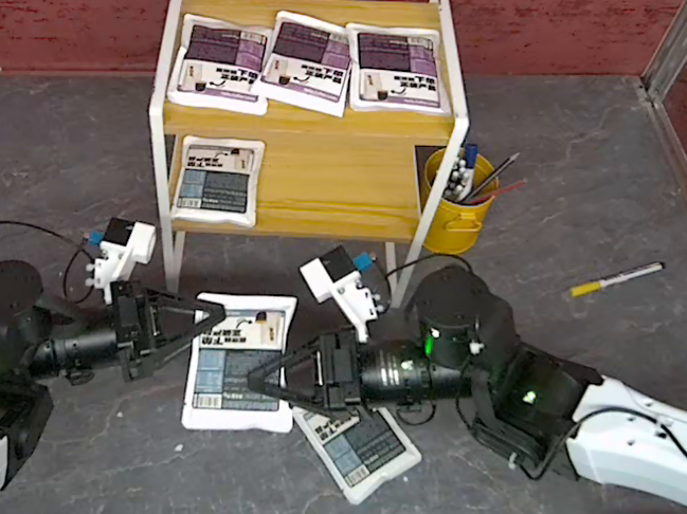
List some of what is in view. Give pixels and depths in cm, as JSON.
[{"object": "yellow pen cup", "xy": [469, 181], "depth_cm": 98.7}]
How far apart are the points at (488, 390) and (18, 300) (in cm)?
37.8
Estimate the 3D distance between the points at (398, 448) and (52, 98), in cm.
72.7
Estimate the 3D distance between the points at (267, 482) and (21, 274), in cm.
39.1
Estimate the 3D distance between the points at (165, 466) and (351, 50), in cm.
50.1
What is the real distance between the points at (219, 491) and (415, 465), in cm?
21.8
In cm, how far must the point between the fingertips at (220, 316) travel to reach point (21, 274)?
19.2
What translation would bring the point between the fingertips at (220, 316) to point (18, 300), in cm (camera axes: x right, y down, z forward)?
-15.8, -3.7, -10.8
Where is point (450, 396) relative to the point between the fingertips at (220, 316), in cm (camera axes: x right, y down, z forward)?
19.3, 4.4, -9.8
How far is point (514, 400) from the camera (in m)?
0.597
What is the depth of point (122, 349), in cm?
65.3
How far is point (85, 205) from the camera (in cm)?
107.4
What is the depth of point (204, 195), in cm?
87.5
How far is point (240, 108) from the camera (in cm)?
74.5
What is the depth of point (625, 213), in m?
1.079
